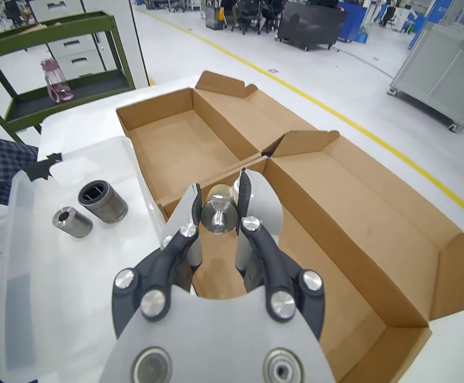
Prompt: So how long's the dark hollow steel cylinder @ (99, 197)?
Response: I make the dark hollow steel cylinder @ (99, 197) about 3.3 inches.

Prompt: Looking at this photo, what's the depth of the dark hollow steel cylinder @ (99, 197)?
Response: I'd say 10.7 inches.

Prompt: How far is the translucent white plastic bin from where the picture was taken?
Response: Close to 8.8 inches.

